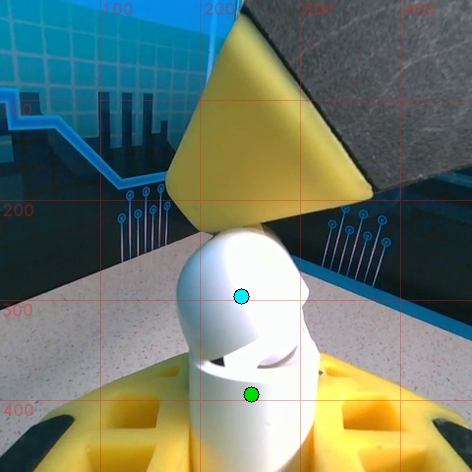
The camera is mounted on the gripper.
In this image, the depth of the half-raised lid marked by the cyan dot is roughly 0.05 m.
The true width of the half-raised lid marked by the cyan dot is 0.02 m.
